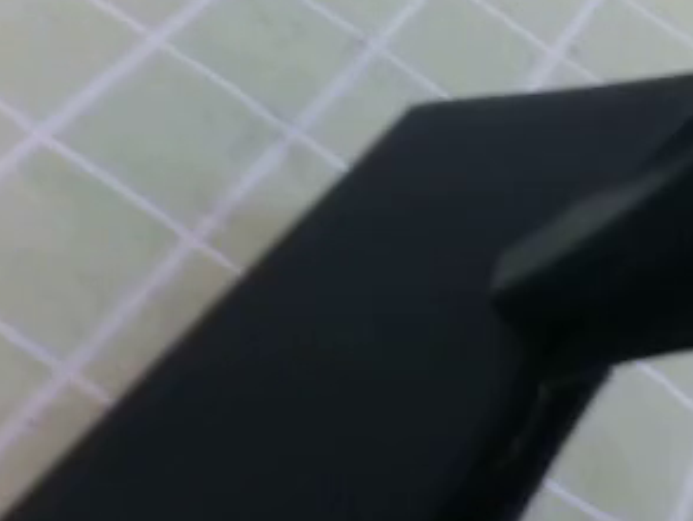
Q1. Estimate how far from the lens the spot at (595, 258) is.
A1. It's roughly 17.5 cm from the lens.

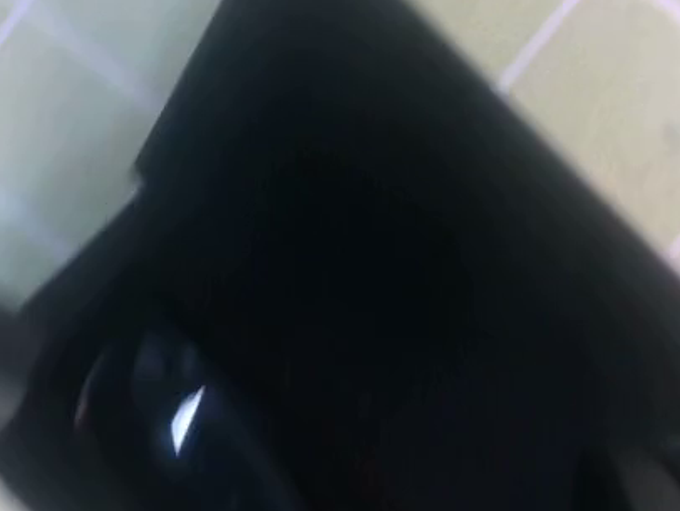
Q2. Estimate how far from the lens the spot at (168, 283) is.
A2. It's roughly 22.4 cm from the lens.

